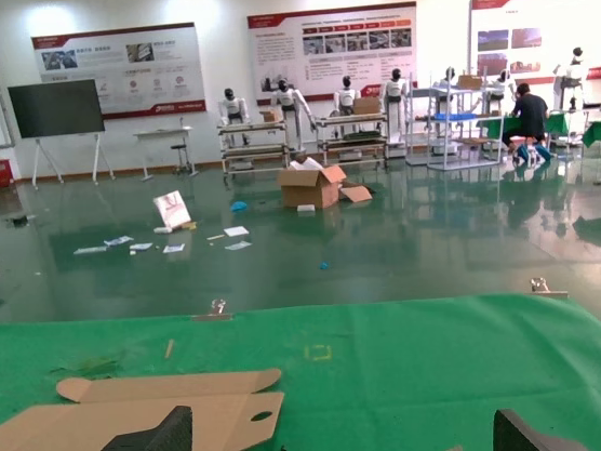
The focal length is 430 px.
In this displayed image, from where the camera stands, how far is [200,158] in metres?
7.260

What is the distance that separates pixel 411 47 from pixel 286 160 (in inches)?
107.70

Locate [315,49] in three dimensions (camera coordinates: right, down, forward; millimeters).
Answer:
(235, -2805, 6800)

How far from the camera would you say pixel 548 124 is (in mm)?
6144

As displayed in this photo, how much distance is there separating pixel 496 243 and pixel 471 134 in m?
3.565

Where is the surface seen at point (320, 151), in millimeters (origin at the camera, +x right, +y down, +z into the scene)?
(314, -1139, 6614)

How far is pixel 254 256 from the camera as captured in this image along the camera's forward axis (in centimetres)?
334.1

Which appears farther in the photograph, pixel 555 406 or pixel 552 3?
pixel 552 3

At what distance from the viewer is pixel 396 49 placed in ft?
22.086

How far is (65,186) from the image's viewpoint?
678.3 cm

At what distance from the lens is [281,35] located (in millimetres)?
6750

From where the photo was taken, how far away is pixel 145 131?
7.049 metres

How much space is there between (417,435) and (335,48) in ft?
23.102

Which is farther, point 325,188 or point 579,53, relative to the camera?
point 579,53

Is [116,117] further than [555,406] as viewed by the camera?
Yes

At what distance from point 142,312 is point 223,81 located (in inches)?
204.50

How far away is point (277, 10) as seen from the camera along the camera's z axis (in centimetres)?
666.9

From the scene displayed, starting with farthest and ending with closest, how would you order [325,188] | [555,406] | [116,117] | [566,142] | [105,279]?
1. [116,117]
2. [566,142]
3. [325,188]
4. [105,279]
5. [555,406]

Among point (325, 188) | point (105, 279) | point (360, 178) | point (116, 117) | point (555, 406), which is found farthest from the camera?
point (116, 117)

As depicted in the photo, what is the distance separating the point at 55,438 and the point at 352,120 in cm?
639.7

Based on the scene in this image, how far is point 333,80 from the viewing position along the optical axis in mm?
6953

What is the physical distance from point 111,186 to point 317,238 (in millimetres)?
4149

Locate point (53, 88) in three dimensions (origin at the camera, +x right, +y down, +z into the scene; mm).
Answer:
(-3699, -2057, 6502)
